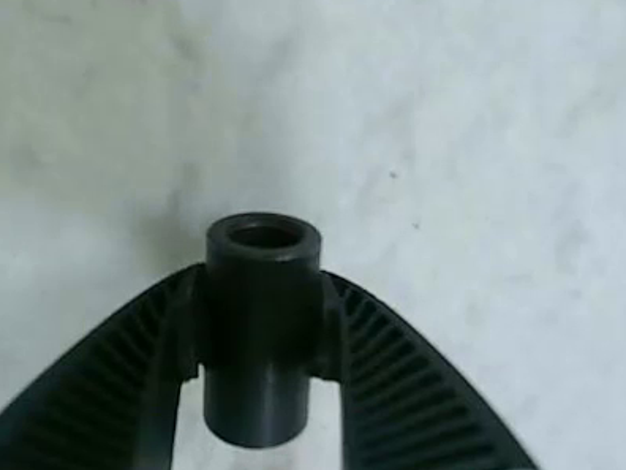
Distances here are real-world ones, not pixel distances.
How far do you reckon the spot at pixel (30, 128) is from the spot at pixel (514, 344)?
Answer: 104 millimeters
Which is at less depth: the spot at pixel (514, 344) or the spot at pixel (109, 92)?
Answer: The spot at pixel (109, 92)
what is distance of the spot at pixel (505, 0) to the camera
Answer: 127 millimeters
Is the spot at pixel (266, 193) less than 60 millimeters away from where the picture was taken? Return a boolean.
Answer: False
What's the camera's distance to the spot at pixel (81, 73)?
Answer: 124 millimeters
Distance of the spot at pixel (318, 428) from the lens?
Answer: 153 millimeters
